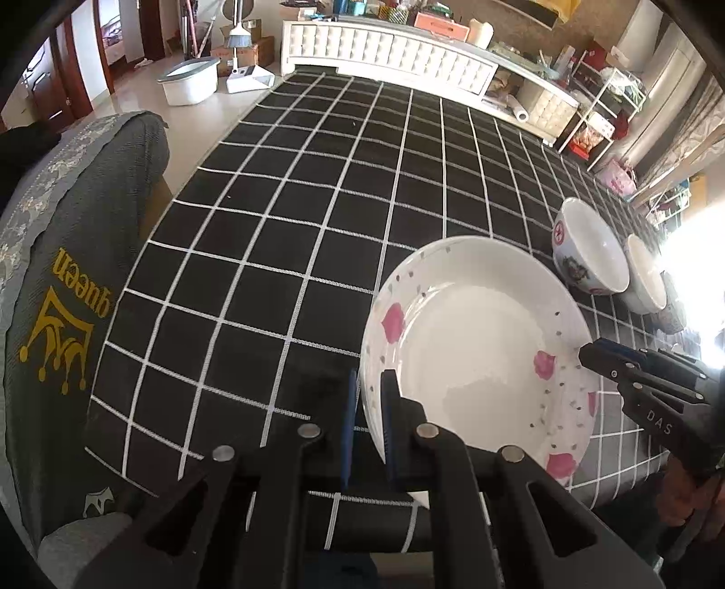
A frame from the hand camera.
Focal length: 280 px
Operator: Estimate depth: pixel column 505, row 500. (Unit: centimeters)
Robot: 5.3
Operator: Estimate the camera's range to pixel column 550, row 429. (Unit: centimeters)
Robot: 16.2
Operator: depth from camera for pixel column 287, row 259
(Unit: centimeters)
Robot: 20.0
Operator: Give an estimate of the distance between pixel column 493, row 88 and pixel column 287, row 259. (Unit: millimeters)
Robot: 1843
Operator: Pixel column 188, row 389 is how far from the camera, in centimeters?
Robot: 14.9
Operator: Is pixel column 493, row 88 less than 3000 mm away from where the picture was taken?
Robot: Yep
